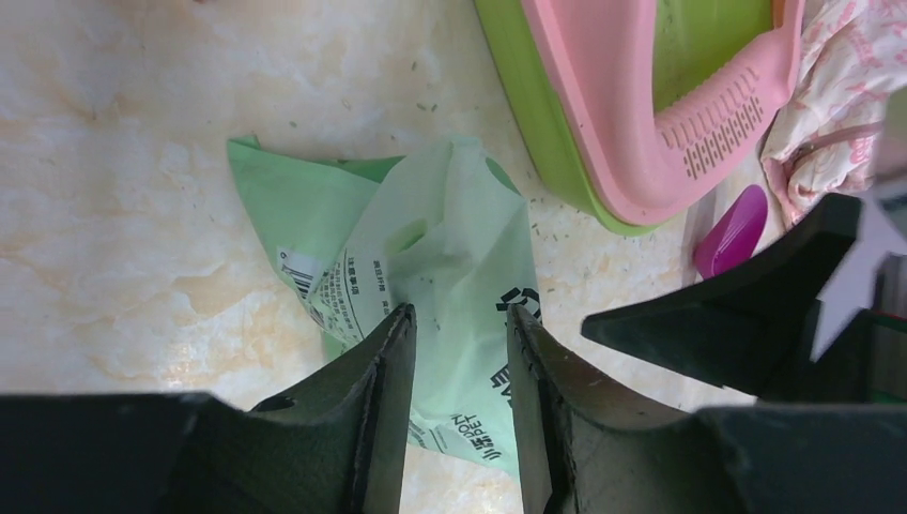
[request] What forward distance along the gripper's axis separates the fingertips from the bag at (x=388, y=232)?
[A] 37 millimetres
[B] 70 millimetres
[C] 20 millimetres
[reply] A
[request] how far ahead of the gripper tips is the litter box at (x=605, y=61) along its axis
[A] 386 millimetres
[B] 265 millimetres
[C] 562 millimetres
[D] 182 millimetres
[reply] D
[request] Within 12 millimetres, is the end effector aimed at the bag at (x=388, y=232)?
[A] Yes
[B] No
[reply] B
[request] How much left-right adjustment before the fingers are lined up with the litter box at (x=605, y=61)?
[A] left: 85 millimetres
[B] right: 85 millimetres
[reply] B
